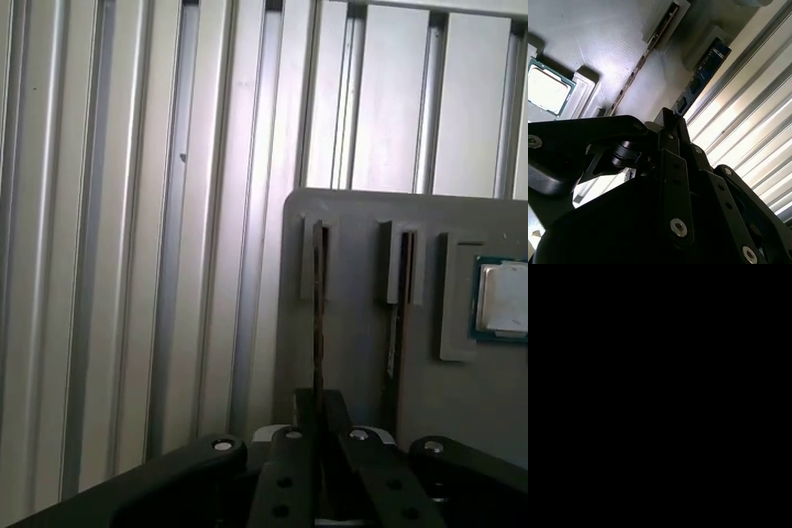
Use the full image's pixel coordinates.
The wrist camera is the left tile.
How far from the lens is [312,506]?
0.079 metres

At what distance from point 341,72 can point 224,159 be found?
69 millimetres

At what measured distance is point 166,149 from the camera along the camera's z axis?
209mm

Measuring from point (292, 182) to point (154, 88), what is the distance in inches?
3.12

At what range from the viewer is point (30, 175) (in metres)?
0.212

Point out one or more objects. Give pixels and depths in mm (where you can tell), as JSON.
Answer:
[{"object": "ram", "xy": [319, 296]}, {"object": "square processor chip", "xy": [511, 298], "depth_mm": 184}, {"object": "grey parts tray", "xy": [482, 440], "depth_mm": 198}]

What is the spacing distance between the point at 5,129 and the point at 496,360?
10.14 inches

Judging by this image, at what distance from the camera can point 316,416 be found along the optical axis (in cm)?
13.8

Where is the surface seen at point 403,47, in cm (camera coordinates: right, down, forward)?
(6.6, -10.3, 20.3)

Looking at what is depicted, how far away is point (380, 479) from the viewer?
0.282ft

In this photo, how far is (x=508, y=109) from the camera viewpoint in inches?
7.94

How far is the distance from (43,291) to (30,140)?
72 mm

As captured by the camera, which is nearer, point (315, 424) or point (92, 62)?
point (315, 424)

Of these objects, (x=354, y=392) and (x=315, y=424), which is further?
(x=354, y=392)

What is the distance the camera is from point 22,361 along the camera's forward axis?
0.214m

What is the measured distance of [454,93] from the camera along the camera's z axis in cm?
20.2

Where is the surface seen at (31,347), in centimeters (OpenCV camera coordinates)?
(-11.2, 4.0, 21.4)
